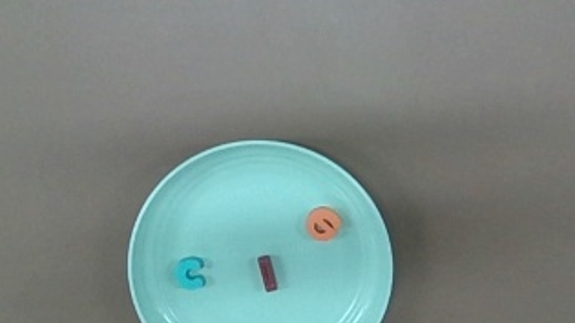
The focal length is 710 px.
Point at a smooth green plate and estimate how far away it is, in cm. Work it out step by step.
Location: (234, 207)
Edges: (128, 267), (391, 267)
Span in the image = 391 - 128 = 263 px
True span ≈ 19.6 cm
Depth = focal length * true span / span in the image = 710 * 19.6 / 263 = 52.9 cm
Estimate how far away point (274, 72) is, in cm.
53.4
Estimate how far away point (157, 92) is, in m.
0.54
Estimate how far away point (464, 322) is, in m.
0.56
